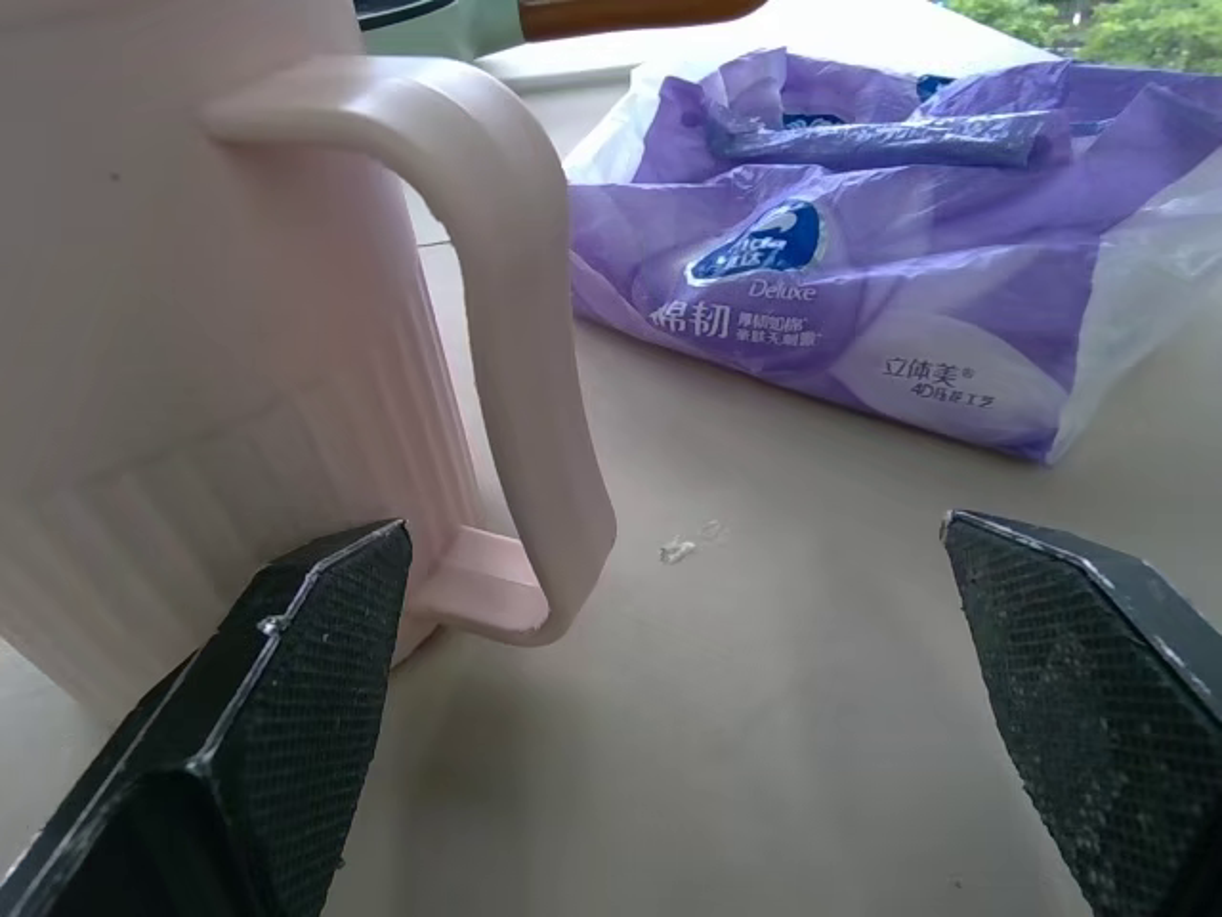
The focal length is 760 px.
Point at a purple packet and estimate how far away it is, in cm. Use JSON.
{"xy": [898, 268], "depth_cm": 14.9}
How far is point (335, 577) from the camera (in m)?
0.08
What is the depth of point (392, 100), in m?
0.07
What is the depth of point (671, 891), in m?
0.09
